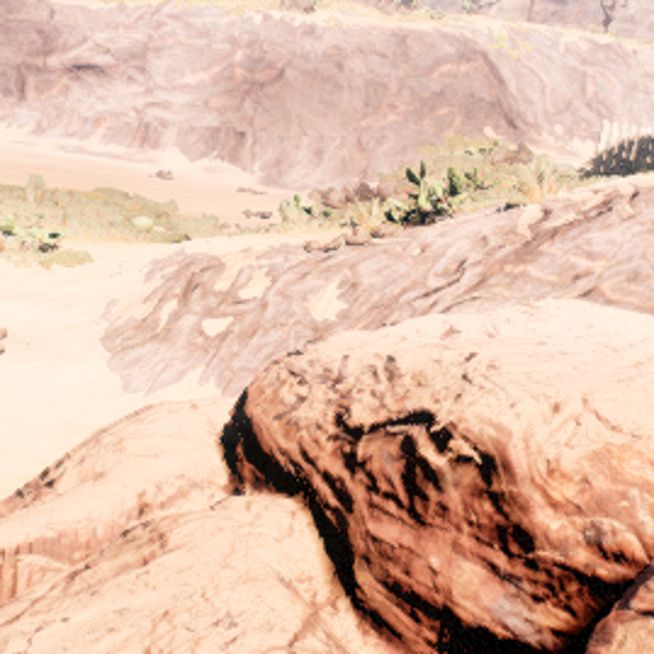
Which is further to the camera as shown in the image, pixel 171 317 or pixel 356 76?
pixel 356 76

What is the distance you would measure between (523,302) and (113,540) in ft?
9.46

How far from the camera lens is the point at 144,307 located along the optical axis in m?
7.37

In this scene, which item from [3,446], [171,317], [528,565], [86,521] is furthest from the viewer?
[171,317]

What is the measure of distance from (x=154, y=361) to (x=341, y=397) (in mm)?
3589

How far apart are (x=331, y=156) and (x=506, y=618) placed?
21469 millimetres

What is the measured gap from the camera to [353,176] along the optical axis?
22.4m

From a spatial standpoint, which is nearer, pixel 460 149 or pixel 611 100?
pixel 460 149

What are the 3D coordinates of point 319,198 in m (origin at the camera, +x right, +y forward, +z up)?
(-0.12, 11.79, 2.04)

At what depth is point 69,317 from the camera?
7.68 m

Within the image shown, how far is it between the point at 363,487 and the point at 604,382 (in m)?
0.88

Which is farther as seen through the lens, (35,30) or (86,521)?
(35,30)

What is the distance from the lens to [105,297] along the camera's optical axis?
8.13 metres

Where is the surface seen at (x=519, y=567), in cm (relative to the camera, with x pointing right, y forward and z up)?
(51, 219, -61)

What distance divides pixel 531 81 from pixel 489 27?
4.12 m

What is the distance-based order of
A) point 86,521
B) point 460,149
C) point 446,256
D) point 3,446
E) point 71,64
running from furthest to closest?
point 71,64, point 460,149, point 446,256, point 3,446, point 86,521

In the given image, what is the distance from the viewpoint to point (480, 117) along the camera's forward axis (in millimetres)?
23979

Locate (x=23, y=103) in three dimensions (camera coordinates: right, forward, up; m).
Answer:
(-9.61, 23.72, 7.15)

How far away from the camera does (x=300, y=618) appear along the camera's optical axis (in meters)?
2.25

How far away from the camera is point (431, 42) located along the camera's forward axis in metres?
25.7

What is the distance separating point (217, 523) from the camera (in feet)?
8.99

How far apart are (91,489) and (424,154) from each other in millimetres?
20266

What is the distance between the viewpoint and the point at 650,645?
5.18 ft
